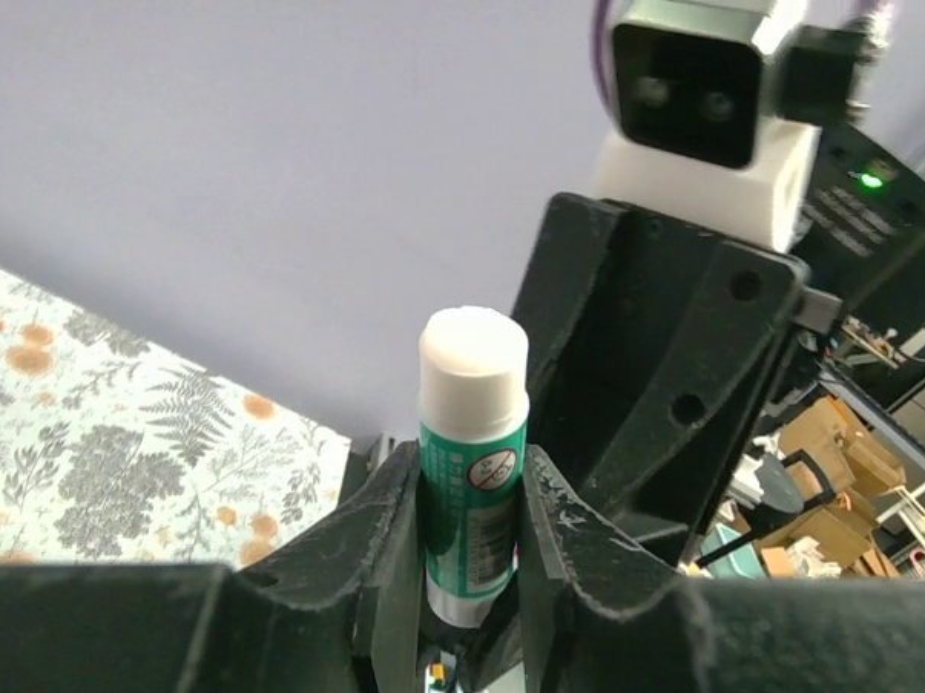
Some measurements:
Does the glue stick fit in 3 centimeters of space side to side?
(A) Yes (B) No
A
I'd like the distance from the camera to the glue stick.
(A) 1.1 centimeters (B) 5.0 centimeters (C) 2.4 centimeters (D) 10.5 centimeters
D
